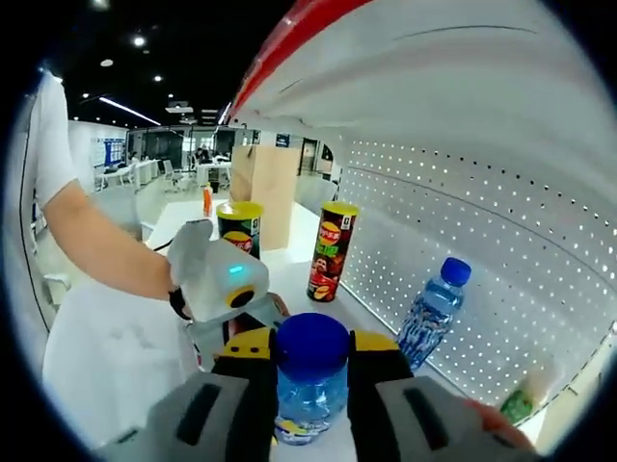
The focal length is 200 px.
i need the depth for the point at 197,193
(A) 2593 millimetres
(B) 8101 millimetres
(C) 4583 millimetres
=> C
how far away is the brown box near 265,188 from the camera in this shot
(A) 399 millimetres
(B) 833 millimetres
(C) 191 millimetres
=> B
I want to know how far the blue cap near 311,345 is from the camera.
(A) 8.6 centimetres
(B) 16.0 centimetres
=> A
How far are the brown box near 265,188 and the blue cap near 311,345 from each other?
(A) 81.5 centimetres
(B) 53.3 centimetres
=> A
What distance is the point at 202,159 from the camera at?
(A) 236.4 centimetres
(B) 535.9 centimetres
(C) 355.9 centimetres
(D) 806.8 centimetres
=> B
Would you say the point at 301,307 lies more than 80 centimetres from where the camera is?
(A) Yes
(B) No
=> B
